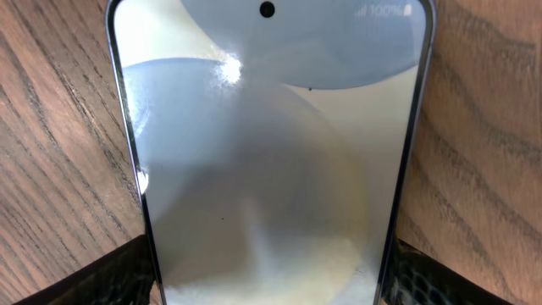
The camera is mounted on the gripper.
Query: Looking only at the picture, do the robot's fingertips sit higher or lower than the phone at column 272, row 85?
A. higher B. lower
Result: B
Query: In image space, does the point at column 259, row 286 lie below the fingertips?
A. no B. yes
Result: B
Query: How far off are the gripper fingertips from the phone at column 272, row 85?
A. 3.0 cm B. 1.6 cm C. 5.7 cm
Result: C
